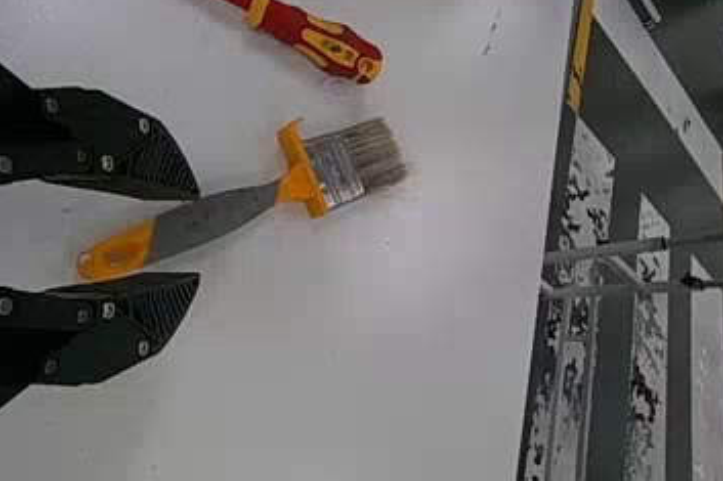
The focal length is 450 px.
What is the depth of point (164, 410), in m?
0.23
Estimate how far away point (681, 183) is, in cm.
302.6
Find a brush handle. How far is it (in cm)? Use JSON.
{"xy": [197, 222], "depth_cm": 23.8}
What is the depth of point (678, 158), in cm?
309.0
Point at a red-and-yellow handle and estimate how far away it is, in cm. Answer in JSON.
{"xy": [324, 39], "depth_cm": 29.9}
